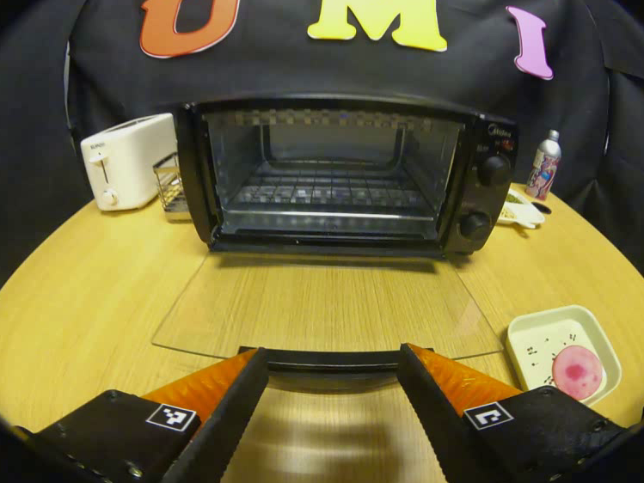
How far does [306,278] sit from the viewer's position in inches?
10.98

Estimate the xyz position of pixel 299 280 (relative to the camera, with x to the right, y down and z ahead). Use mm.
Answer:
(-23, 45, 276)

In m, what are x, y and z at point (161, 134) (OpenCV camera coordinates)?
(-0.306, -0.226, 0.417)

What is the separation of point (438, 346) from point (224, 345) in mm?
181

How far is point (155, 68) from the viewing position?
44.4 cm

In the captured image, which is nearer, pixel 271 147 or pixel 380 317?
pixel 380 317

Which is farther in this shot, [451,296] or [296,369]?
[451,296]

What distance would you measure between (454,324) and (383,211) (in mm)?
160

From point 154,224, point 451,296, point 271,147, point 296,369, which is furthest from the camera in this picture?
point 271,147

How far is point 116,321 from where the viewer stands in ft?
0.69

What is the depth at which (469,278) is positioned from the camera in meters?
0.28

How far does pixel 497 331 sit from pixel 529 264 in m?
0.15

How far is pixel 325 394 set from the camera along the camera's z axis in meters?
0.17

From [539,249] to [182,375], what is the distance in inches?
18.61

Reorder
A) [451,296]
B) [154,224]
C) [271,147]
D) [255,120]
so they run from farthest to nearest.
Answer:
[271,147]
[154,224]
[451,296]
[255,120]

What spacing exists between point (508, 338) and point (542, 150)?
49.0 cm

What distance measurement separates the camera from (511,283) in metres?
0.26

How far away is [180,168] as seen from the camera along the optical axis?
23.6 centimetres

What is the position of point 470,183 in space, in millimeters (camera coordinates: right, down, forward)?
(142, -63, 230)

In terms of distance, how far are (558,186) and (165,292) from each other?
1.02 meters

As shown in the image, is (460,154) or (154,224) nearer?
(460,154)

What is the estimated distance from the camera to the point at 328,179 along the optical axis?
396 mm

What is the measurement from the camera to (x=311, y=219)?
0.30m
